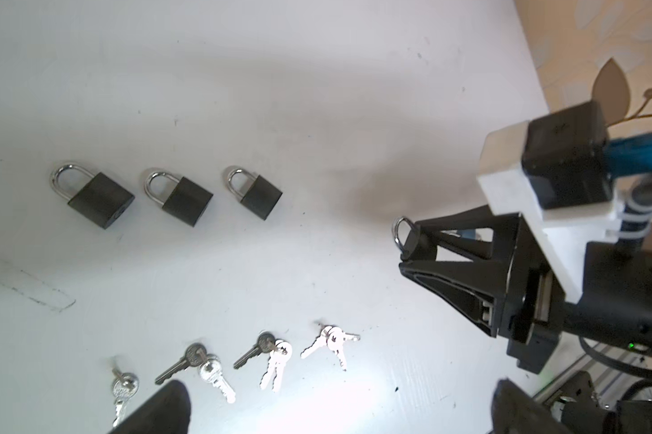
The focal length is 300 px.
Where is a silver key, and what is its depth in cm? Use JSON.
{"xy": [209, 369], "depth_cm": 24.8}
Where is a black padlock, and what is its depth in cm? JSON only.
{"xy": [102, 199], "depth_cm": 23.0}
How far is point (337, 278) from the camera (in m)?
0.319
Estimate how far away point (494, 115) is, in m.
0.508
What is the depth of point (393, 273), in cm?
35.2
